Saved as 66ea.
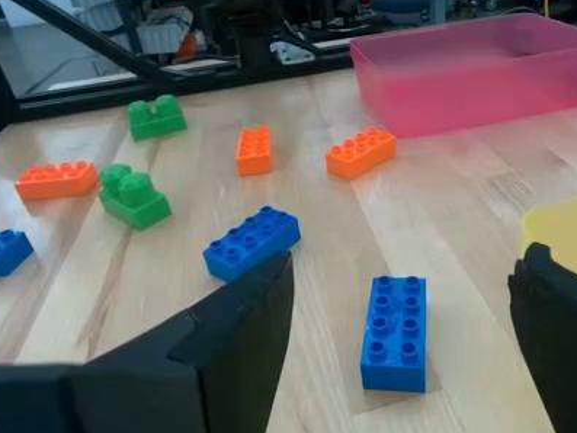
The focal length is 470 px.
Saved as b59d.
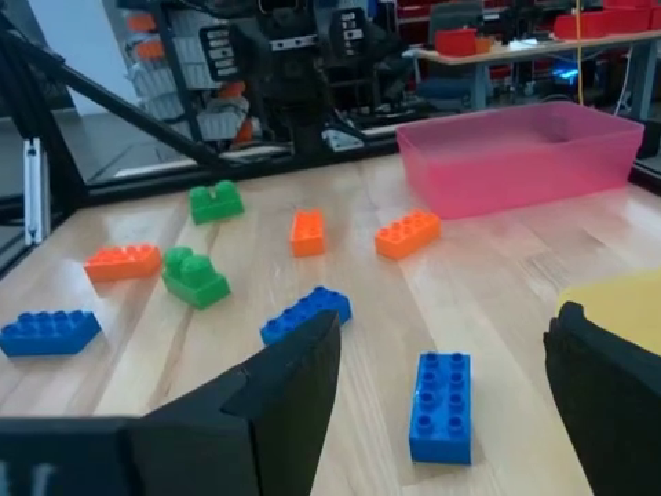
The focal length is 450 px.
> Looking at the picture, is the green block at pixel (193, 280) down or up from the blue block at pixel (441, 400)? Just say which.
up
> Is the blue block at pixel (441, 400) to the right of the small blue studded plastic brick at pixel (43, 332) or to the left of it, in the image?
right
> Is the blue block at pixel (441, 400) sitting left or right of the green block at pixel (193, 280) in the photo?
right
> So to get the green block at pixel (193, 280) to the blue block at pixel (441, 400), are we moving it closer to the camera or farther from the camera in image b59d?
closer
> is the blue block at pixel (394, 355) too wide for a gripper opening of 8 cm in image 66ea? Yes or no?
No.
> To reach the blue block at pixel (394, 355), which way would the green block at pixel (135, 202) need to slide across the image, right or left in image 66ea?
right
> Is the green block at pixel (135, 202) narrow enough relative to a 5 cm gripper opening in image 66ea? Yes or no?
No.
